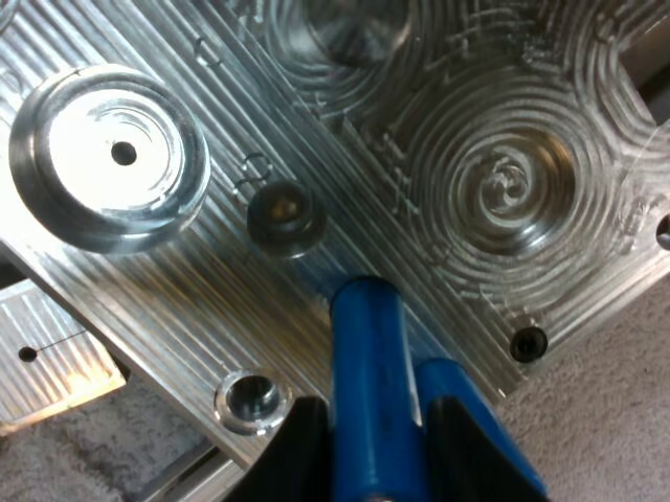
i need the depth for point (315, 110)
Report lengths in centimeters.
Its depth is about 14.2 cm.
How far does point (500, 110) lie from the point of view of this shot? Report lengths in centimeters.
I'd say 14.9 cm.
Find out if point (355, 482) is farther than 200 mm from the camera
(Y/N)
N.
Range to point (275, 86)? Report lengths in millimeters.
139 mm from the camera.
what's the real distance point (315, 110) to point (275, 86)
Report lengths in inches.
0.4 in or so.
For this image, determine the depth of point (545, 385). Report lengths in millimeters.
It's about 243 mm away.
